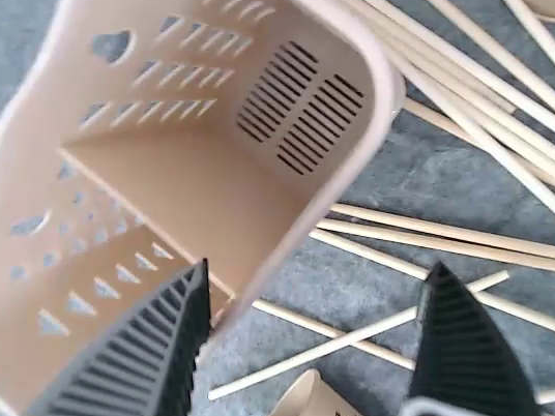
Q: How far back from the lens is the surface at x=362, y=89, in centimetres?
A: Approximately 25.5 centimetres.
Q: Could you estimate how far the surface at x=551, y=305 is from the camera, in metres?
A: Approximately 0.234 metres.
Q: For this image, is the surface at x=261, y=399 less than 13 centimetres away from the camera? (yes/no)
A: No.
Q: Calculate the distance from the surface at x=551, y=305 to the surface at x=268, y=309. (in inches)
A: Approximately 5.8 inches.
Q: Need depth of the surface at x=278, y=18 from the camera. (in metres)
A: Approximately 0.253 metres.
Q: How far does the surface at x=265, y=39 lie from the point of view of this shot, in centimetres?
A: Approximately 26.0 centimetres.
